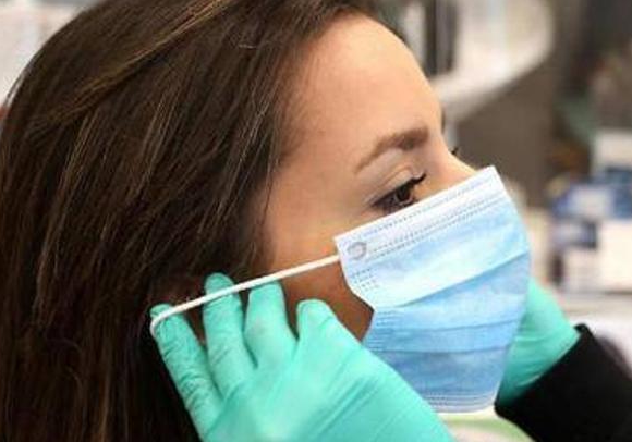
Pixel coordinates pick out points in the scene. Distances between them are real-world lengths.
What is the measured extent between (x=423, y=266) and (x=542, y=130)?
1.34 meters

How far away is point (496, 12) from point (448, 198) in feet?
4.49

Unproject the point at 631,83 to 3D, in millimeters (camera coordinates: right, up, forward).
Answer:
(558, 244, 2306)

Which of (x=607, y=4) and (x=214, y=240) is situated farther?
(x=607, y=4)

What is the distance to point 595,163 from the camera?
7.42ft

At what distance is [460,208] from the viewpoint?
1.07 m

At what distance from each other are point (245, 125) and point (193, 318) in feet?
0.48

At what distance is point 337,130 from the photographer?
996 millimetres

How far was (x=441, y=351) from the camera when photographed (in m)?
1.08

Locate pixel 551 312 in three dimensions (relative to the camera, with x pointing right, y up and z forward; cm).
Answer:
(22, -9, 124)

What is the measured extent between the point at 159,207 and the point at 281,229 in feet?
0.31

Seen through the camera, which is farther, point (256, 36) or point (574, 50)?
point (574, 50)

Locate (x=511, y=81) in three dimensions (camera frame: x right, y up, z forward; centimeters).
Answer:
(35, 25, 235)

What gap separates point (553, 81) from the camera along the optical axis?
2.36m

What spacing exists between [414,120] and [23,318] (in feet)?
1.08

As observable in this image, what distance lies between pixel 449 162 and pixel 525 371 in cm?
26

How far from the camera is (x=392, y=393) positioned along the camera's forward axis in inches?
33.9

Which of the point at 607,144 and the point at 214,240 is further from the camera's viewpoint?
the point at 607,144

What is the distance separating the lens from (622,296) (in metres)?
2.08

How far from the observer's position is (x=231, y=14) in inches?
39.2

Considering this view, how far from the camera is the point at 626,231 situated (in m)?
2.13
